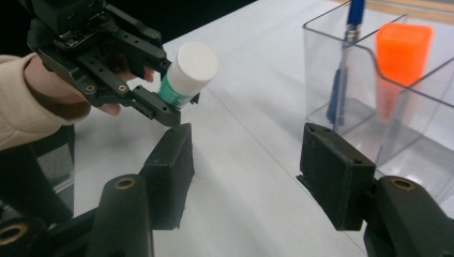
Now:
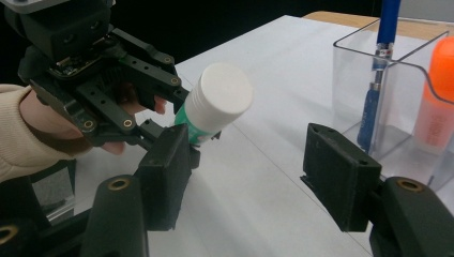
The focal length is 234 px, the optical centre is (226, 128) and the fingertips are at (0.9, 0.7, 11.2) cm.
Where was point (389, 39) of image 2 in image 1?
[357, 20]
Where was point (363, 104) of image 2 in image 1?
[332, 82]
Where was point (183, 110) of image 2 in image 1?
[166, 79]
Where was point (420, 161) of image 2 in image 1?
[380, 134]
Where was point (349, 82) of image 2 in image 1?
[319, 61]
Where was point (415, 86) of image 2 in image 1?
[369, 66]
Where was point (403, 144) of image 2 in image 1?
[369, 119]
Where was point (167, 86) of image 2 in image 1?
[154, 58]
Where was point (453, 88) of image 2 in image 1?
[395, 69]
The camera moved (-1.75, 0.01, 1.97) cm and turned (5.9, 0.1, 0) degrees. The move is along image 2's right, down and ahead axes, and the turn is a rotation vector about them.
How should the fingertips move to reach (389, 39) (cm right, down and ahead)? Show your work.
Same point in image 1: (357, 20)
Lens distortion: small
Corrected for the turn = (357, 20) rotated by (-5.9, -0.1, 0) degrees = (351, 48)
Parallax in x = 351 − 389 = -38 px
Pixels from centre = 351 − 226 = 125 px
Depth = (focal length × move right − pixels from centre × move ahead) / parallax = (234 × (-1.75) − 125 × 1.97) / (-38) = (-409.5 − 246.25) / (-38) = -655.75 / (-38) = 17.3 cm
Right of the camera ≈ 12.2 cm
Down from the camera ≈ -6.7 cm
Offset = (right, down, depth) − fingertips = (12.2, -6.7, 17.3) − (0.9, 0.7, 11.2) = (11.3, -7.4, 6.1) cm
Between the fingers? no
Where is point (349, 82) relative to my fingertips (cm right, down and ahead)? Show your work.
Same point in image 1: (319, 61)
Lens distortion: small
Corrected for the turn = (319, 61) rotated by (-5.9, -0.1, 0) degrees = (316, 86)
Parallax in x = 316 − 349 = -33 px
Pixels from centre = 316 − 226 = 90 px
Depth = (focal length × move right − pixels from centre × move ahead) / parallax = (234 × (-1.75) − 90 × 1.97) / (-33) = (-409.5 − 177.3) / (-33) = -586.8 / (-33) = 17.8 cm
Right of the camera = (x − centre x) × depth / focal length = (349 − 226) × 17.8 / 234 = 9.4 cm
Down from the camera = (y − centre y) × depth / focal length = (82 − 128) × 17.8 / 234 = -3.5 cm
Offset = (right, down, depth) − fingertips = (9.4, -3.5, 17.8) − (0.9, 0.7, 11.2) = (8.5, -4.2, 6.6) cm
Between the fingers? no
